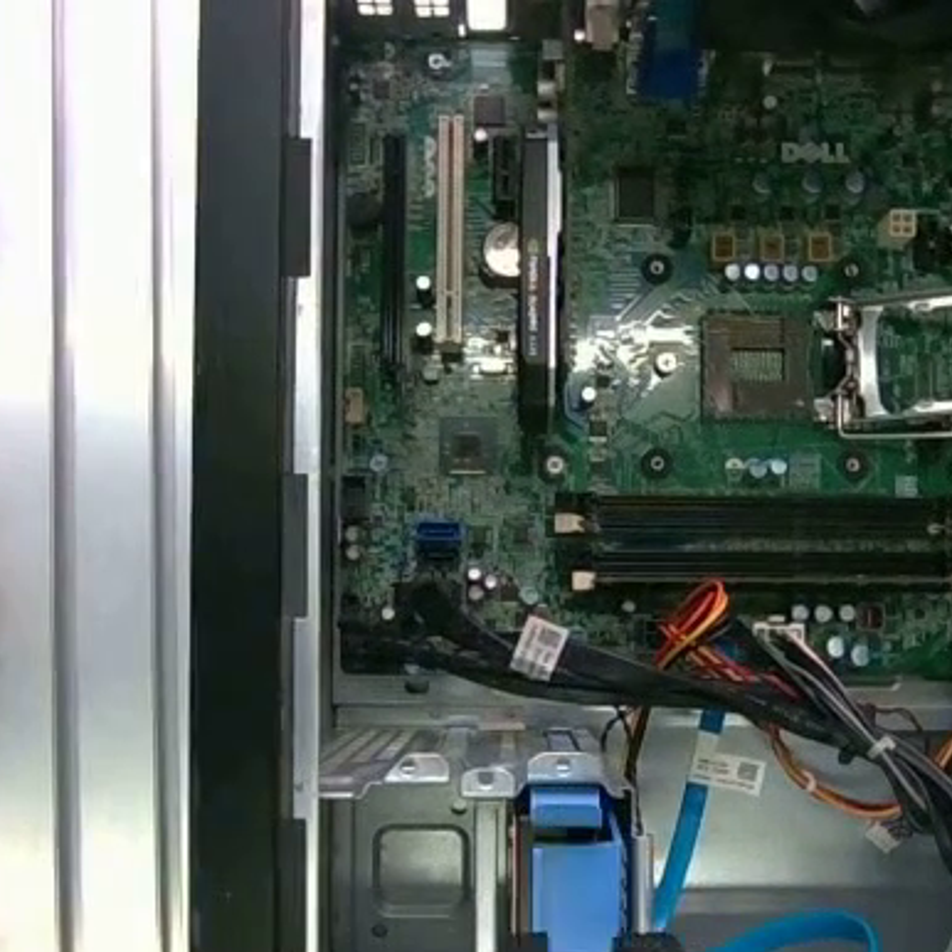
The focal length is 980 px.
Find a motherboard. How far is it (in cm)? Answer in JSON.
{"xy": [595, 257], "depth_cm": 37.3}
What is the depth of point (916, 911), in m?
0.39
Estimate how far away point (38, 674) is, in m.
0.38
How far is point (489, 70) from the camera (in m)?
0.37
